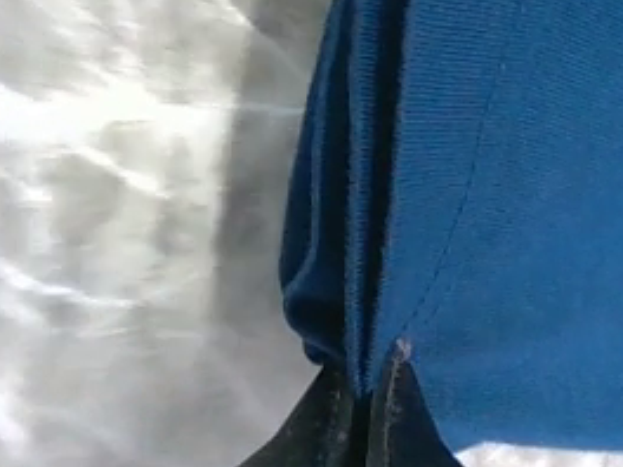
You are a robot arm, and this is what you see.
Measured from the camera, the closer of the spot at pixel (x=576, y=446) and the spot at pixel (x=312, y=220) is the spot at pixel (x=312, y=220).
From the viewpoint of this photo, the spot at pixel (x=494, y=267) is six inches away.
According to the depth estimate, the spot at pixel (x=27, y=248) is six inches from the camera.
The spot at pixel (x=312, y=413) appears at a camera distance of five inches.
